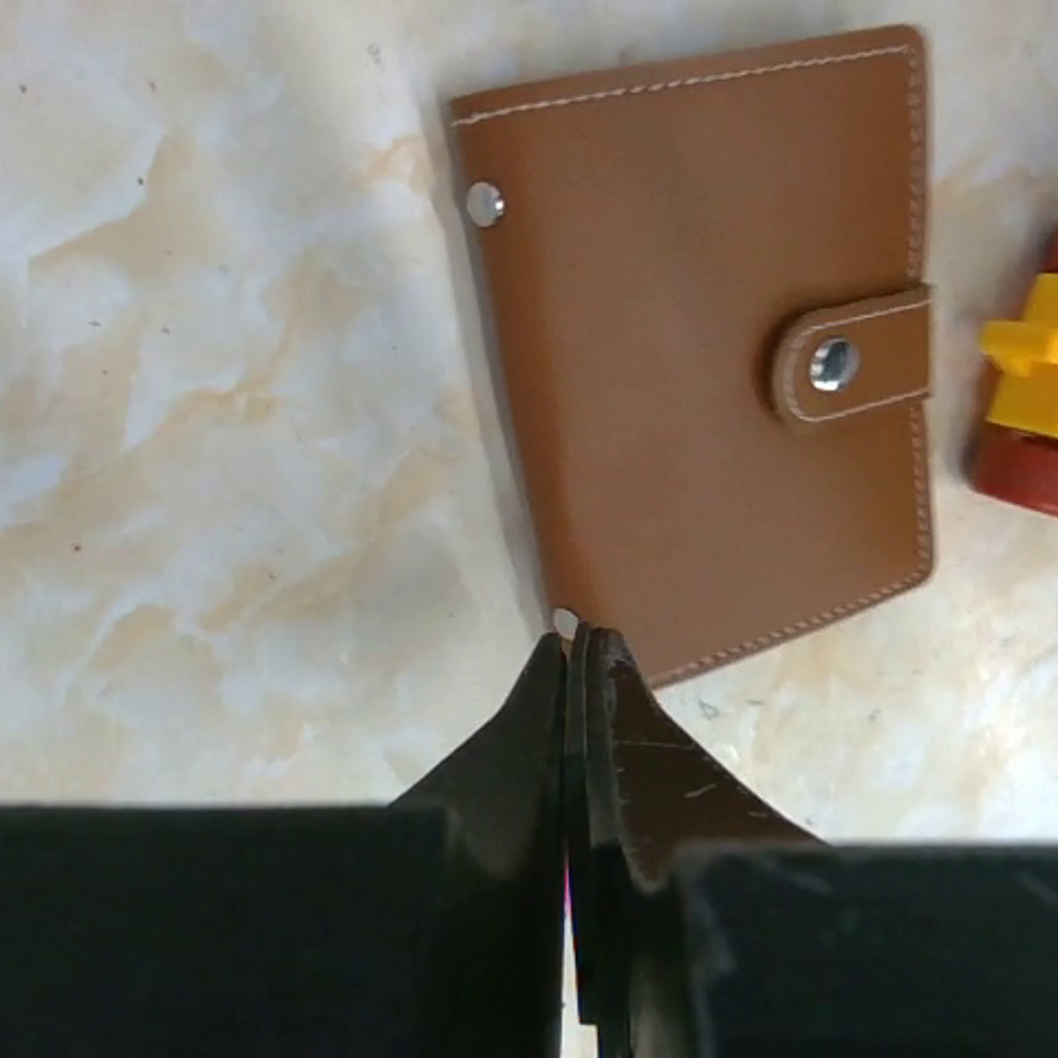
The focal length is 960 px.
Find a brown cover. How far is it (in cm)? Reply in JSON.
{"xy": [702, 243], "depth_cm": 15.7}
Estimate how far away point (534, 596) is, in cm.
17.9
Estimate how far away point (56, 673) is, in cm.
14.8
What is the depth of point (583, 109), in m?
0.145
